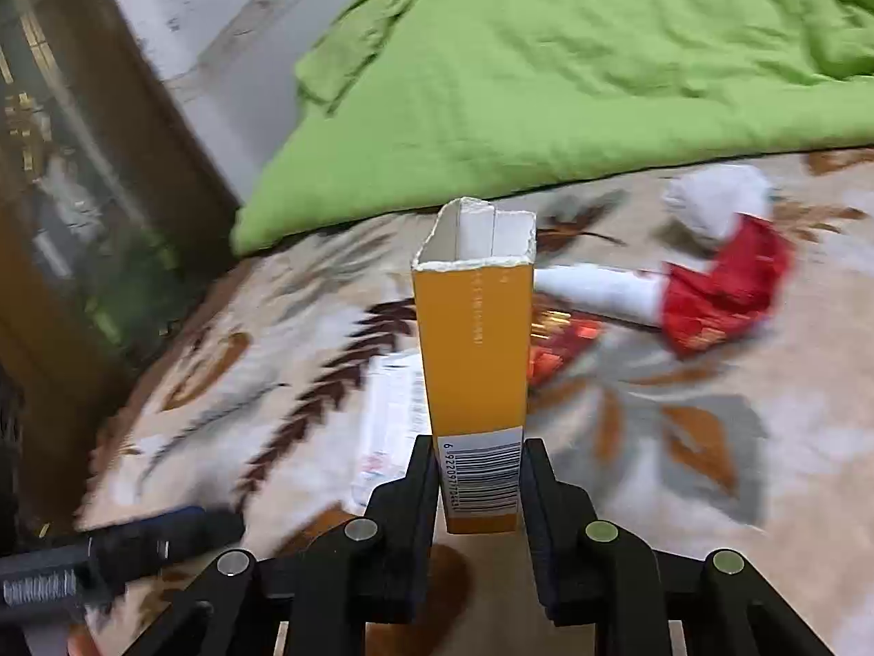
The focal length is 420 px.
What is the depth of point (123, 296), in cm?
75.6
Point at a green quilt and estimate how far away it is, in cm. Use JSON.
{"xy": [663, 16], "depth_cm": 34.1}
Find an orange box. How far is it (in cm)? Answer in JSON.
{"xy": [472, 268], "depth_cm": 7.9}
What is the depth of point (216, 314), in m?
0.575
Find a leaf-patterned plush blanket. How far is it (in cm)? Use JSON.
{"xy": [748, 440], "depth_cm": 15.2}
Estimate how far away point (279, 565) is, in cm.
6.9
